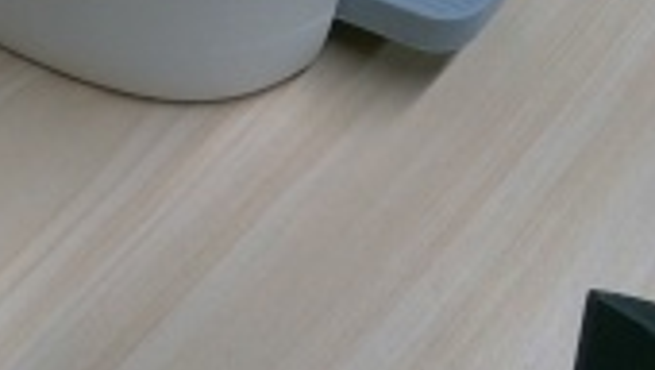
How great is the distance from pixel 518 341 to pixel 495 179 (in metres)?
0.047

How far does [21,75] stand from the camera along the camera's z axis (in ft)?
0.736

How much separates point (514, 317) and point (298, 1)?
0.090 meters

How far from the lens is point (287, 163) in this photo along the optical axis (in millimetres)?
220

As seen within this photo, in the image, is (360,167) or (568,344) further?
(360,167)

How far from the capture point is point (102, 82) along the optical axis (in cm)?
22.1

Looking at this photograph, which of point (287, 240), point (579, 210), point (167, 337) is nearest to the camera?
point (167, 337)

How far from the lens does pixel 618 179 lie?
0.769 ft

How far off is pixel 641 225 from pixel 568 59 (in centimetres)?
5.9

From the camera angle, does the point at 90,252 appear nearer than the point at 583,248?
Yes

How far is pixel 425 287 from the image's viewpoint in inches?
8.02

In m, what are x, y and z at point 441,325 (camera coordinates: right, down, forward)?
(0.026, 0.033, 0.198)

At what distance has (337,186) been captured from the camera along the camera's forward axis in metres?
0.218

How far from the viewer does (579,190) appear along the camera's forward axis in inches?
9.05

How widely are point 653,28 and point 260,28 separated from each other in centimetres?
12.9

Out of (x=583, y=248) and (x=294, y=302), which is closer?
(x=294, y=302)

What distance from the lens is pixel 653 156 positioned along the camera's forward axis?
0.792 feet

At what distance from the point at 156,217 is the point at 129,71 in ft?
0.132

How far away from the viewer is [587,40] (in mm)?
266

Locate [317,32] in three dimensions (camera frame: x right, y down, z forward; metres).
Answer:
(-0.004, -0.039, 0.224)

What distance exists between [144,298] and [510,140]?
109 millimetres

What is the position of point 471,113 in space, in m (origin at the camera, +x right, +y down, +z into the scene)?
(0.038, -0.019, 0.241)

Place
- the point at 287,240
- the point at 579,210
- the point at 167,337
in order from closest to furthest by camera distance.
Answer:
the point at 167,337
the point at 287,240
the point at 579,210
